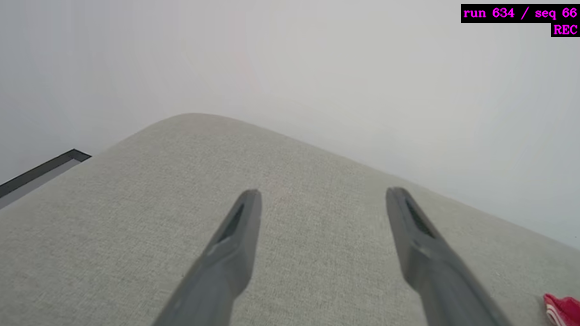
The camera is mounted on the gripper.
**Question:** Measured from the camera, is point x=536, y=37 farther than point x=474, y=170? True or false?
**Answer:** False

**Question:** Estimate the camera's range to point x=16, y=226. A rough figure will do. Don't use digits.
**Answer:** Twenty-seven centimetres

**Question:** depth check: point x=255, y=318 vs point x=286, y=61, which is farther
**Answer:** Point x=286, y=61

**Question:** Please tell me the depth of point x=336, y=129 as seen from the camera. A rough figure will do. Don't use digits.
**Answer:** Sixty-four centimetres

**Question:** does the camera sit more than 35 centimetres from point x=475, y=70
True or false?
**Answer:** True

